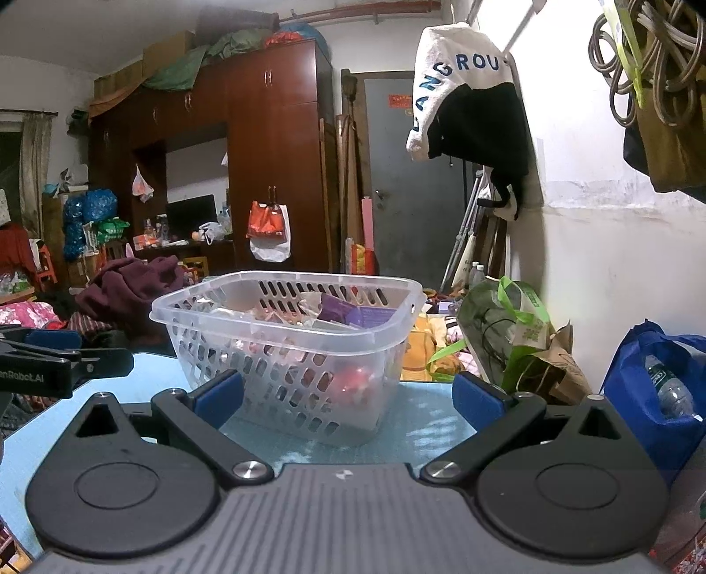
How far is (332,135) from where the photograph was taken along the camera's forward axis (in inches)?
99.44

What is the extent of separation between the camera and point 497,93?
1028 millimetres

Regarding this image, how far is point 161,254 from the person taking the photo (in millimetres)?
2715

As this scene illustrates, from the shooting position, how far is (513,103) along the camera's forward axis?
3.332 ft

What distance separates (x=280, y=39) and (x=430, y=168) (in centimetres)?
166.4

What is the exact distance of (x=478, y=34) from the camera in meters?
0.970

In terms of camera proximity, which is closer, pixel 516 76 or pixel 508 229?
pixel 516 76

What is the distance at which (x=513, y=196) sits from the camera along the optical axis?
1.173m

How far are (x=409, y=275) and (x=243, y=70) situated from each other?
88.57 inches

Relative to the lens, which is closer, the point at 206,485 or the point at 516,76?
the point at 206,485

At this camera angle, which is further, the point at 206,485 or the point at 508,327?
the point at 508,327

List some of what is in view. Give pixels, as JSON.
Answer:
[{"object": "green bag", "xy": [512, 326]}, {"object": "blue bag", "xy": [652, 379]}]

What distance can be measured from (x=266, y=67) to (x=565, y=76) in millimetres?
2301

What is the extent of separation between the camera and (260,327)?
26.0 centimetres

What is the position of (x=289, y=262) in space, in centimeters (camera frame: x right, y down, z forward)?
(-47.0, -24.9, 253.1)

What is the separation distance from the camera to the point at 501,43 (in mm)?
1050

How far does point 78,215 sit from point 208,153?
1.510 m

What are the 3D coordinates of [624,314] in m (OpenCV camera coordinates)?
(0.610, 0.044, 0.541)
